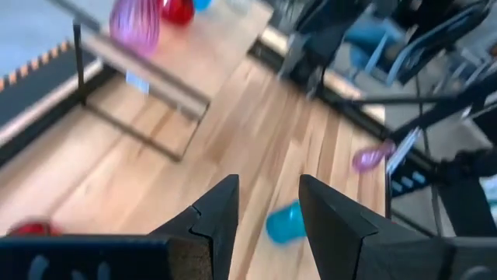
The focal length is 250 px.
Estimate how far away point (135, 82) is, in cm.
36.1
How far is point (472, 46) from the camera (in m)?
3.207
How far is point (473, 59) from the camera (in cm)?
316.2
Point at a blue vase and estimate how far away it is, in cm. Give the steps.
Location: (285, 228)
Endpoints: (280, 209), (291, 240)
Apparent size = √((291 − 280)² + (240 − 209)²) = 33 px
Real size ≈ 5.7 cm
Distance from the camera = focal length × real size ÷ apparent size = 250 × 5.7 ÷ 33 = 43.2 cm
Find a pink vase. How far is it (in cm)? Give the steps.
Location: (135, 15)
Endpoints: (110, 27), (158, 27)
Apparent size = 158 − 110 = 48 px
Real size ≈ 6.5 cm
Distance from the camera = focal length × real size ÷ apparent size = 250 × 6.5 ÷ 48 = 33.9 cm
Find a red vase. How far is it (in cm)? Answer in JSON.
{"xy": [178, 12], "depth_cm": 42.2}
